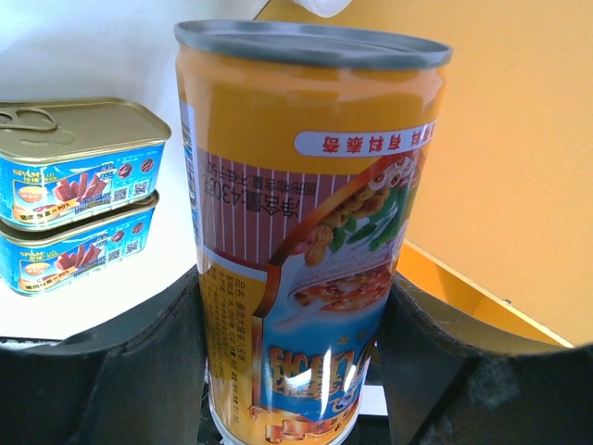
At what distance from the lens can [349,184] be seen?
0.076 m

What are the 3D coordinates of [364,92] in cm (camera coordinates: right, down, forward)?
(1.2, -2.4, 6.6)

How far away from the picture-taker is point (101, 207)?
223 millimetres

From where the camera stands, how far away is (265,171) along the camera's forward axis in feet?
0.243

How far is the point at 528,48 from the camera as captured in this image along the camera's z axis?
0.838 feet

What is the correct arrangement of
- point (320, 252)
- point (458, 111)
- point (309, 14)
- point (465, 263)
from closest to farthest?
point (320, 252) → point (465, 263) → point (458, 111) → point (309, 14)

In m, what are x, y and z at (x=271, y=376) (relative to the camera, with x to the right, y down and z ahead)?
(-0.008, 0.045, 0.106)

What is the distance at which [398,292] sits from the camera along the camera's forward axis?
105mm

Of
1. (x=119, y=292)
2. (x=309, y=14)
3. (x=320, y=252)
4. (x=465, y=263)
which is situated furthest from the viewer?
(x=119, y=292)

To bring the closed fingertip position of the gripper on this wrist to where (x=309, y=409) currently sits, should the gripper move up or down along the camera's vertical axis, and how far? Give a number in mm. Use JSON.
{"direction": "down", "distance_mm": 41}

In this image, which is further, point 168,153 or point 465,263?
point 168,153

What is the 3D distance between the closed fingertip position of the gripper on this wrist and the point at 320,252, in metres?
0.067

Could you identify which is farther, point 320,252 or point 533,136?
point 533,136

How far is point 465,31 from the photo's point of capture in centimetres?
26.9

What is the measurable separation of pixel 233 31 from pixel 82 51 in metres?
0.163

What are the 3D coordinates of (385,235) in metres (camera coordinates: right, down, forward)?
(0.021, 0.003, 0.088)

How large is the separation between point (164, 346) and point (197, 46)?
0.064m

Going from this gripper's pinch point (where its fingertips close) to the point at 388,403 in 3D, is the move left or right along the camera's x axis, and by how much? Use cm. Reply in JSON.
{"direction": "right", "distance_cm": 3.0}

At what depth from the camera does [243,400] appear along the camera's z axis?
0.379ft

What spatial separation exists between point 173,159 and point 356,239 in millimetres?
285

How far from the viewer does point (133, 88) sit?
254mm

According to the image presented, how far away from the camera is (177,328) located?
8.9 centimetres

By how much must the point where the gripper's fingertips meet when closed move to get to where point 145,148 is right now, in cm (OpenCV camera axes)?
(-9.4, -6.5, 7.5)

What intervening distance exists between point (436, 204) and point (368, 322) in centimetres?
16.2

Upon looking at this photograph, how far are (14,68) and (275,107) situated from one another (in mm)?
199
